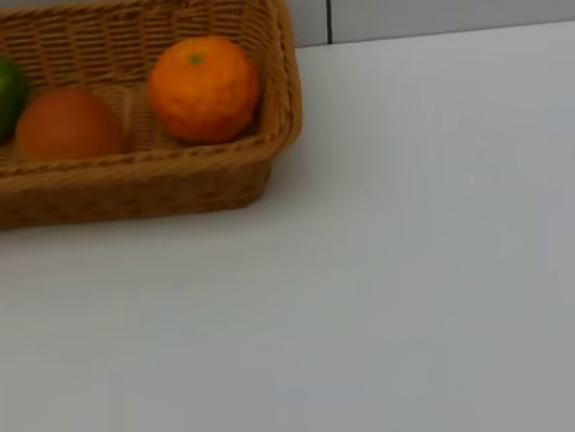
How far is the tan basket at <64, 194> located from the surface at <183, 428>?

The distance of the tan basket at <64, 194> from the surface at <183, 428> is about 17.2 cm.

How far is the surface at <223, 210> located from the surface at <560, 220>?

The distance of the surface at <223, 210> from the surface at <560, 220> is about 21.8 cm.

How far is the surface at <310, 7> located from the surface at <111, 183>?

The distance of the surface at <310, 7> from the surface at <111, 183> is about 26.7 cm.

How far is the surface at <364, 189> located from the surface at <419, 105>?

The distance of the surface at <364, 189> from the surface at <419, 105> is about 10.4 cm.

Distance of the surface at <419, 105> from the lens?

The range from the camera to the surface at <419, 105> is 64.9 cm.

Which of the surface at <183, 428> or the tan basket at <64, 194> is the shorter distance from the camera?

Of the surface at <183, 428> and the tan basket at <64, 194>, the shallower in depth is the surface at <183, 428>.

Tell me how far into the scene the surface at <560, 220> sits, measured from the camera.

The surface at <560, 220> is at a depth of 54.6 cm.

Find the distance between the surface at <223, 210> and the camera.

The photo places the surface at <223, 210> at a depth of 57.5 cm.

